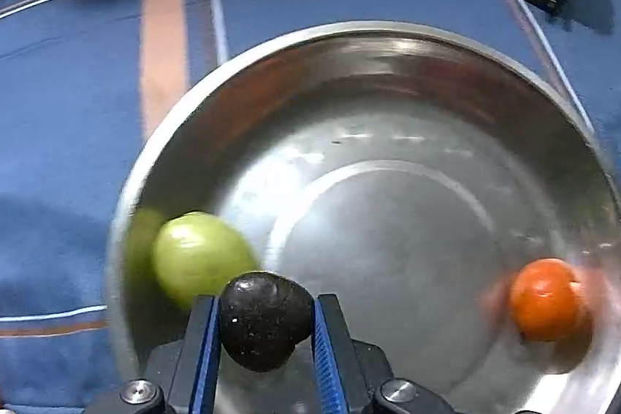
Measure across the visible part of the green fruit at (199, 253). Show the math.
True span ≈ 3.6 cm
Edge pixels: (156, 278), (238, 231)
Apparent span = √((238 − 156)² + (278 − 231)²) = 95 px
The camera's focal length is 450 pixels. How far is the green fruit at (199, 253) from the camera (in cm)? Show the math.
Depth = focal length × true span ÷ apparent span = 450 × 3.6 ÷ 95 = 17.1 cm
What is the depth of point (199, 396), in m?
0.08
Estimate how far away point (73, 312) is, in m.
0.19
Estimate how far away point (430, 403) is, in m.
0.07
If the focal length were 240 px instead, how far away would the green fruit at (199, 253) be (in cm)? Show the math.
Depth = focal length × true span ÷ apparent span = 240 × 3.6 ÷ 95 = 9.1 cm
